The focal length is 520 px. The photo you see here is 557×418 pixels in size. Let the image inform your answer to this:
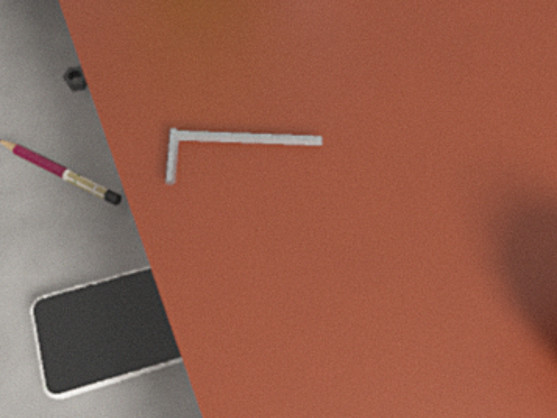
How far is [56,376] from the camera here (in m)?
0.328

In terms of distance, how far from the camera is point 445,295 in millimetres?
240

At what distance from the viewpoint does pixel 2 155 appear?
1.298ft

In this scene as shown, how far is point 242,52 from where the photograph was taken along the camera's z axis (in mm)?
288

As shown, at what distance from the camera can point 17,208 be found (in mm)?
380
